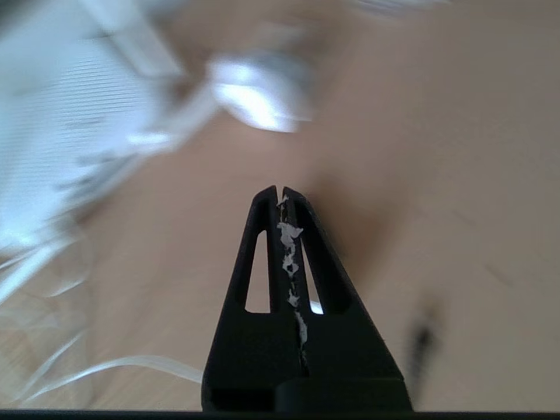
The surface at (522, 187) appears at a camera distance of 32.0 cm.
The z-distance from the camera to the surface at (507, 378) is 28.4 cm.
Looking through the camera, the surface at (24, 133) is about 36.1 cm away.
Measured from the camera, the surface at (450, 62) is 36.0 cm away.
The camera sees the surface at (259, 168) at a depth of 35.4 cm.
The surface at (524, 246) lies at roughly 30.6 cm from the camera.
The range from the camera to the surface at (431, 244) is 31.5 cm.
Measured in 3D, the distance from the surface at (522, 187) to the surface at (24, 133) is 46.2 cm.
